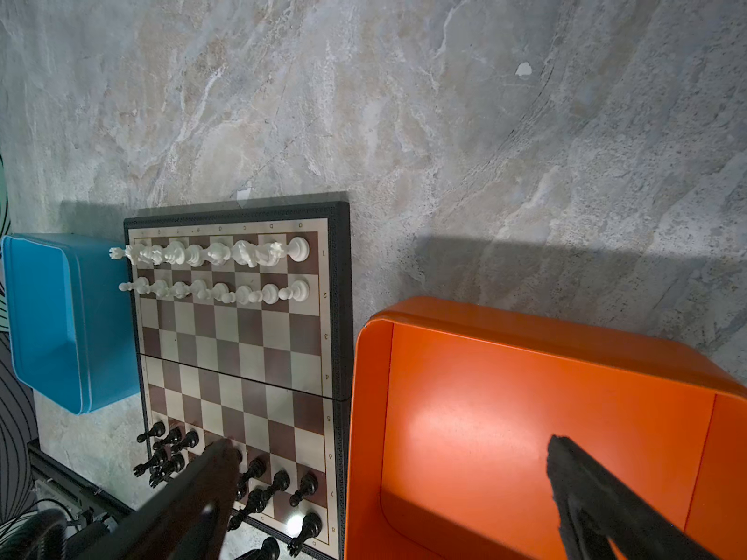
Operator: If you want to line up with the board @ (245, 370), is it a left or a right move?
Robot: left
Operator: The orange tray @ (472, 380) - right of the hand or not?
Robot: Yes
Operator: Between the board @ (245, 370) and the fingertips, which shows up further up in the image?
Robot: The board @ (245, 370)
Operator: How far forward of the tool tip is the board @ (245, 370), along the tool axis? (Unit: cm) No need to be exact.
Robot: 16
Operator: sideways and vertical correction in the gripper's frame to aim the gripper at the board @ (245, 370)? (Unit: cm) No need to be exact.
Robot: left by 13, then down by 12
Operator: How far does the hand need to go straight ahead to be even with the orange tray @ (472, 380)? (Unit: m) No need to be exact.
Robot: 0.10
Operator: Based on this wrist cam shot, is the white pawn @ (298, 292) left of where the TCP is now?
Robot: Yes
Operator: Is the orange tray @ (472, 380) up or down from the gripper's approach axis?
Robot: down
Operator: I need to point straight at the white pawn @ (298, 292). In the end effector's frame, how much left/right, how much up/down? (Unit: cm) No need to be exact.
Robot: left by 7, then down by 3
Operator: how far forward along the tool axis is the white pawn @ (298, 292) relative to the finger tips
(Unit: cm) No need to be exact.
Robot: 15
